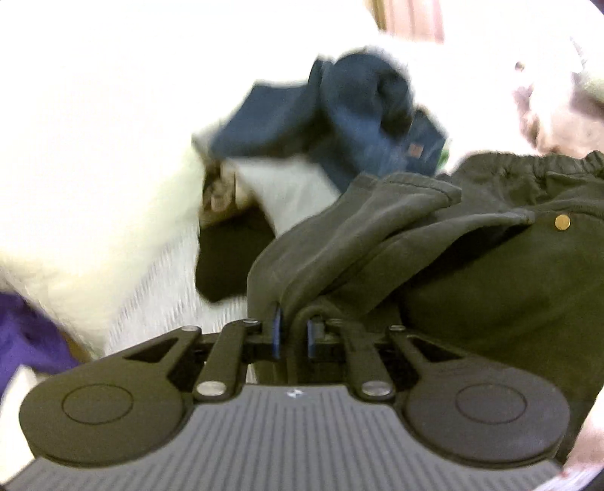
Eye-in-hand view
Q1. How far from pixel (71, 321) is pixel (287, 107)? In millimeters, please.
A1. approx 565 millimeters

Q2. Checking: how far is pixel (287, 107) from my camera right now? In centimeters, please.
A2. Around 43.1 centimeters.

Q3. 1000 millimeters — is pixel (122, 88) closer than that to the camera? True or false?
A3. true

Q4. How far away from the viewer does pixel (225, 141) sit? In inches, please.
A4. That's 18.4 inches.

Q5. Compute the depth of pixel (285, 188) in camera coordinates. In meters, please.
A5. The depth is 0.393 meters.

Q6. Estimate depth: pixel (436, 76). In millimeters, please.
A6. I'd say 742 millimeters.

